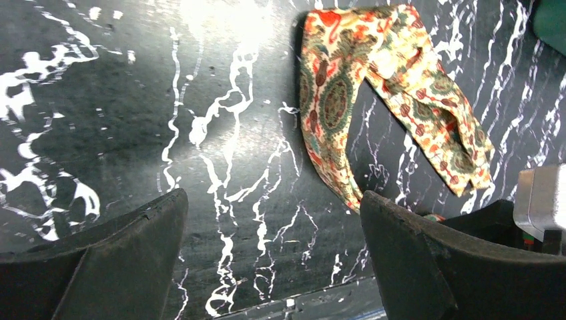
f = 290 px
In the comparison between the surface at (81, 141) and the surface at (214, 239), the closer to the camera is the surface at (81, 141).
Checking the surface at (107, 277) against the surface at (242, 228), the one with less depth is the surface at (107, 277).
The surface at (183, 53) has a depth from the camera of 19 centimetres.
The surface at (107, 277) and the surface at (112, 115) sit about 14 centimetres from each other.
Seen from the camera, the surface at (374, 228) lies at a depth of 13 centimetres.
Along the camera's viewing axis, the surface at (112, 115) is 19 centimetres out.
